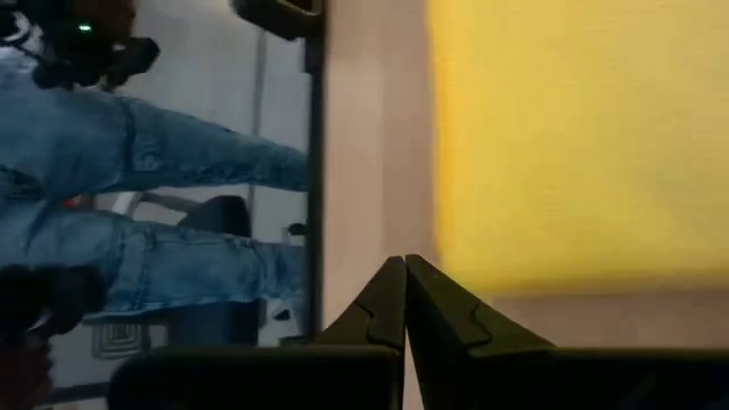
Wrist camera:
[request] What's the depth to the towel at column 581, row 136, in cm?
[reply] around 11.9cm
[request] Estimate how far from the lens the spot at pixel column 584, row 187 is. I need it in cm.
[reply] around 11.7cm
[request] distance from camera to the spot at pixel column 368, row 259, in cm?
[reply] around 18.3cm
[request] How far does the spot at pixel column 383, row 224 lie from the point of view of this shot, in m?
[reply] around 0.178m
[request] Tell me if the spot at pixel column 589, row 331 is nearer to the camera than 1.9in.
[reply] no
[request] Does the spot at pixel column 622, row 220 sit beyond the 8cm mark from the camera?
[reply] yes
